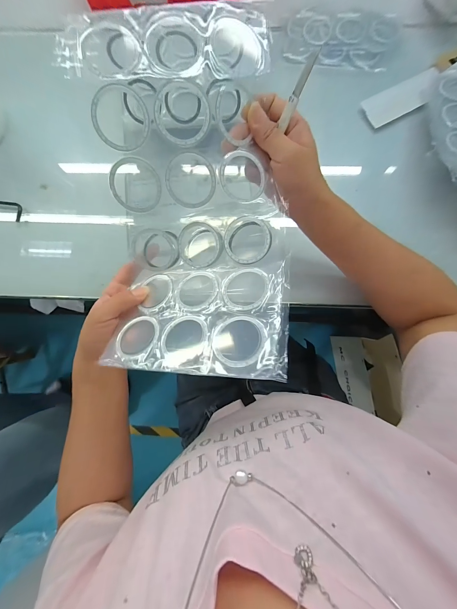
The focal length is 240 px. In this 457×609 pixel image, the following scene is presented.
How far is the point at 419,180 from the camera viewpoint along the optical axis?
39.9 centimetres

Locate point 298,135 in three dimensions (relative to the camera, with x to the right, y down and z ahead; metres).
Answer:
(0.073, -0.177, 0.247)

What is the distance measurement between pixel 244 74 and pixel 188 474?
1.286 ft

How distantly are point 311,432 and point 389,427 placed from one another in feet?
0.22

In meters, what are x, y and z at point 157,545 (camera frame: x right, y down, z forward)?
(-0.056, 0.190, 0.193)

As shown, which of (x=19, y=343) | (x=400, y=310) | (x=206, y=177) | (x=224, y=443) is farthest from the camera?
(x=19, y=343)

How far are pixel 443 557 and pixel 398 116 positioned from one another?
538 mm

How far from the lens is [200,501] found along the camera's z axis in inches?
8.34

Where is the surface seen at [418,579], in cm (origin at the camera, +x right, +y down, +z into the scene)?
(10.5, 15.2, 13.6)

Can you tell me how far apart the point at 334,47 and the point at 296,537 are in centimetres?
67.9

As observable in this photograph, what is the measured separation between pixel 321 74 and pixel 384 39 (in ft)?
0.42

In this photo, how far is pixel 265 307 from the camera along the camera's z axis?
233 millimetres

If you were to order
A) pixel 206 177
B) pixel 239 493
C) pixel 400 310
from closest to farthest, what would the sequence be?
pixel 239 493, pixel 206 177, pixel 400 310

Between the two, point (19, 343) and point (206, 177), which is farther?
point (19, 343)

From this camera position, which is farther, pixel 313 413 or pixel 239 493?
pixel 313 413

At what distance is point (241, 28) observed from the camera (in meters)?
0.22

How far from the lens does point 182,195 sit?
0.25 metres

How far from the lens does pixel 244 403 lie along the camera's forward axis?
0.42m

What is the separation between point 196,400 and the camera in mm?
502

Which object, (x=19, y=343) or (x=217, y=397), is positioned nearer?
(x=217, y=397)

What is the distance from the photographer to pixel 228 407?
0.44 meters

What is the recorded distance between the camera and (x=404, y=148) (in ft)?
1.28

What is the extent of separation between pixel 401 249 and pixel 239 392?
1.094 ft
